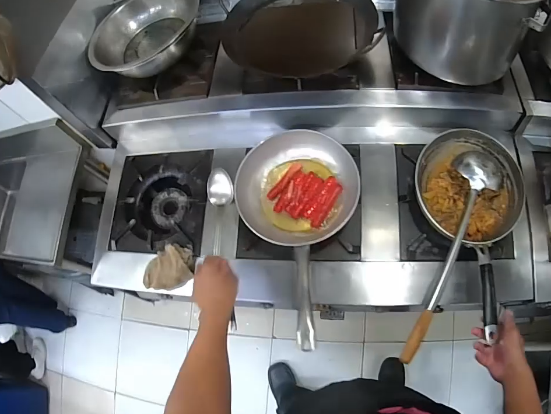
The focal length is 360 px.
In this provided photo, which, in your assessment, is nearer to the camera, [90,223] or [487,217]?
[487,217]

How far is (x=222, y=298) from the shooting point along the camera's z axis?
1.965 feet

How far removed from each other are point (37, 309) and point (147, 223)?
109.4 cm

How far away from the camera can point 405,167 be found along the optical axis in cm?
83.8

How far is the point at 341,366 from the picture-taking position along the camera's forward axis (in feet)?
4.325

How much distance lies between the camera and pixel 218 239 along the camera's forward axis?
87.0 cm

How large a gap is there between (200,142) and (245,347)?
0.906m

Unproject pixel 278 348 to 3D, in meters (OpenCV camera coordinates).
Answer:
(0.013, 0.585, 1.409)

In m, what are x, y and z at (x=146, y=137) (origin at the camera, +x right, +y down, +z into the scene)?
(-0.387, -0.209, 1.015)

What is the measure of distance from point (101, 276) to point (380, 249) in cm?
74.4

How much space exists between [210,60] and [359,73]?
1.324 ft

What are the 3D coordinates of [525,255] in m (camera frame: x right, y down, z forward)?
(0.599, 0.116, 0.704)

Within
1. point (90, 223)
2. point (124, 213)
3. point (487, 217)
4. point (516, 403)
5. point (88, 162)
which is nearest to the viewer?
point (516, 403)

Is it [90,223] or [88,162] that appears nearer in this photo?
[88,162]

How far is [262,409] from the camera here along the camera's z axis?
1318 mm

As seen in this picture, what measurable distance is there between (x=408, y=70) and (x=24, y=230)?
3.876ft

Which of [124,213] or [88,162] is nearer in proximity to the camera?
[124,213]

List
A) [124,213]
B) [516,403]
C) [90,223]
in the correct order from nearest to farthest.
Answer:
[516,403] → [124,213] → [90,223]

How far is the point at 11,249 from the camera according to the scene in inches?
36.33

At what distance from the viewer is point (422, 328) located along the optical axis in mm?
612

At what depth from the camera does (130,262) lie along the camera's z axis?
90.9cm

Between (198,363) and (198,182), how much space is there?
21.88 inches

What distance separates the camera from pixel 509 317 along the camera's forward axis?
549 millimetres
